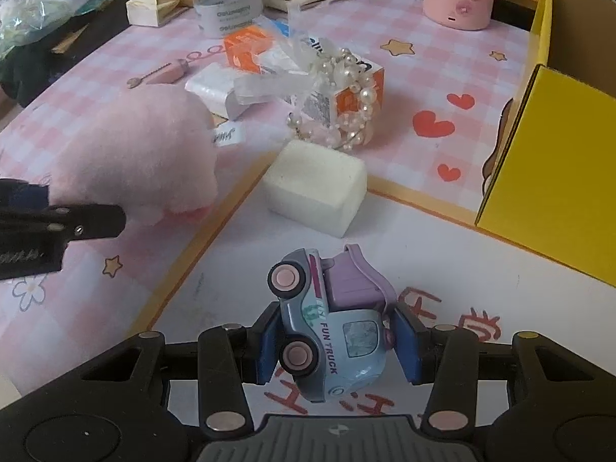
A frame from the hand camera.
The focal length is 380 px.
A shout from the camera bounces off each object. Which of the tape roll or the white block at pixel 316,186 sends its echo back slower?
The tape roll.
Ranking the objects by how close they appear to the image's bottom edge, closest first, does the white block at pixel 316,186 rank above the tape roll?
Yes.
